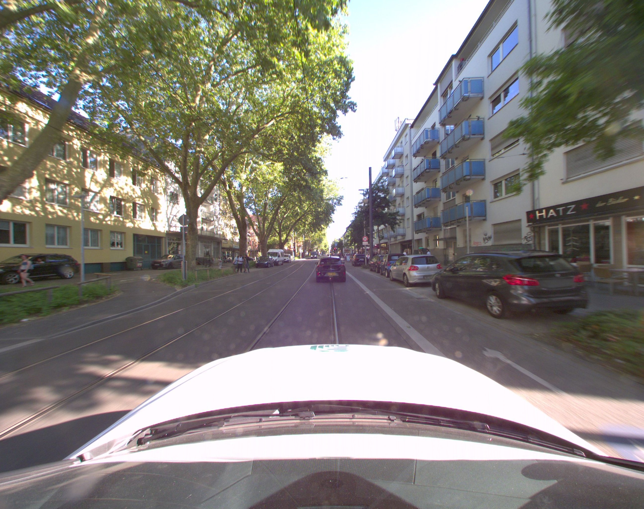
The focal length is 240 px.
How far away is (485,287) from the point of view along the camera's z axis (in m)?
6.18

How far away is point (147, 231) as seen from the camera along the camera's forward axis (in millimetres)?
28121

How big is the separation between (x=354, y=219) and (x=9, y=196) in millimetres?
41712

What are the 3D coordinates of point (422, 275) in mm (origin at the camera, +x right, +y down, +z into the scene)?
(4257, 992, 10631)

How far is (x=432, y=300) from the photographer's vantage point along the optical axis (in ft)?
26.6

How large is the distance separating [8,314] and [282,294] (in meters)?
7.29

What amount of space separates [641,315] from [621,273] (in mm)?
7726

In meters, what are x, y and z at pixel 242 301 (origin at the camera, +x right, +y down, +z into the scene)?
(-2.89, 1.64, 8.33)

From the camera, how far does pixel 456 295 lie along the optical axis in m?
7.42

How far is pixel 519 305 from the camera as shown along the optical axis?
5.23 meters

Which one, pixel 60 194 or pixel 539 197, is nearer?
pixel 539 197

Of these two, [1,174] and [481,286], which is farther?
[1,174]

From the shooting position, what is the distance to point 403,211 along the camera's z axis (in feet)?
108

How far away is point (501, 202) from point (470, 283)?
37.3ft

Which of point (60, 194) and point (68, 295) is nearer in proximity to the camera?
point (68, 295)

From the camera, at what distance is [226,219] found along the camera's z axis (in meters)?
50.7

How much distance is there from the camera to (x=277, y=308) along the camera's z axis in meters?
7.08

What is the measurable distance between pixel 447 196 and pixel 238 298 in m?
21.1

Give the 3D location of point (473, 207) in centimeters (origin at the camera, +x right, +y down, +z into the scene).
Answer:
(990, -303, 1618)

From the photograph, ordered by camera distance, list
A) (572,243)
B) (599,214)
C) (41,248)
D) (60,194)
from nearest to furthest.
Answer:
(599,214), (572,243), (41,248), (60,194)

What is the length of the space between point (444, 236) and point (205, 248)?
39277 millimetres

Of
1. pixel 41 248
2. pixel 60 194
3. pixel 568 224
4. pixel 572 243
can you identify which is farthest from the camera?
pixel 60 194

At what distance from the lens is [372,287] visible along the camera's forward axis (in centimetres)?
1111
